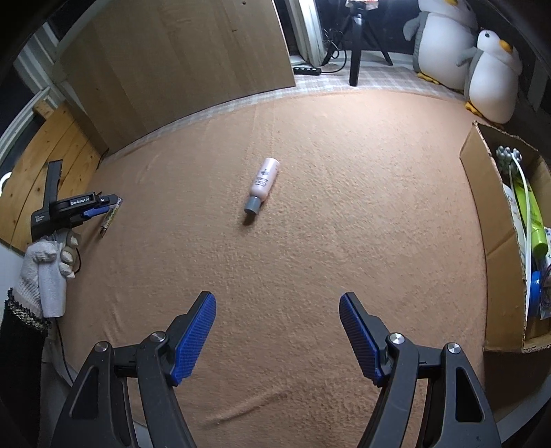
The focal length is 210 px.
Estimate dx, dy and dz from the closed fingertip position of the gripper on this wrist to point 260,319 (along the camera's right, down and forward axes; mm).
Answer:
(-16, 38, 57)

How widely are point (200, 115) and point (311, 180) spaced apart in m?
0.31

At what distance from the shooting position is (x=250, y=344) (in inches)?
7.02

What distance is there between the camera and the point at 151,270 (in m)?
0.24

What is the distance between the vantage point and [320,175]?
0.767ft

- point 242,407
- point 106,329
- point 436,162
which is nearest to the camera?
point 242,407

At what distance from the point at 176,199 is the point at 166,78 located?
0.30 m

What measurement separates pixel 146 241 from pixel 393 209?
0.32 meters

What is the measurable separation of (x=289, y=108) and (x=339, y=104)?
0.08 meters

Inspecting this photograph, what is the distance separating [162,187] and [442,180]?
15.77 inches

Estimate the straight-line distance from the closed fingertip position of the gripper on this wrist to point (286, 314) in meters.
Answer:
0.06

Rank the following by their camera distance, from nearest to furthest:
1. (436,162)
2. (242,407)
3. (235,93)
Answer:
(242,407), (436,162), (235,93)

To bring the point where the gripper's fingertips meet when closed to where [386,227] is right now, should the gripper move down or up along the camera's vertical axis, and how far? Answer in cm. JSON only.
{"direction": "up", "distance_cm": 4.7}

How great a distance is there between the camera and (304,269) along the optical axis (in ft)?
0.64

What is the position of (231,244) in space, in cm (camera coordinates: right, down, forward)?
(-4.9, 0.6, 22.6)

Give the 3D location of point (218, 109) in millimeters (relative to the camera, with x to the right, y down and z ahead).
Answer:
(-120, -266, 368)

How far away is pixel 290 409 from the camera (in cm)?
14.4

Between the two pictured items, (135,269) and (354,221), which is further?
(135,269)

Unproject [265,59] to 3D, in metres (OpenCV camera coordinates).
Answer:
(-0.022, -0.336, 0.294)

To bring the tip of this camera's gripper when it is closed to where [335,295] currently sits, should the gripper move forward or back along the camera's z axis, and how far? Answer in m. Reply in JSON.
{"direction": "forward", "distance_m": 0.050}

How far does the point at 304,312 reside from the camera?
0.590ft

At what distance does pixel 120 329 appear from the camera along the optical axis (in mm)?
219

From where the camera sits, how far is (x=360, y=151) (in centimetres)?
23.6

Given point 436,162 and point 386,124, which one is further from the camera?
point 386,124

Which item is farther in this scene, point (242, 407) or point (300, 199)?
point (300, 199)

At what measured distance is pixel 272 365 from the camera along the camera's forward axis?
166 mm

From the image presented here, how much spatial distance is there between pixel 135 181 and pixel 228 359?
364 mm
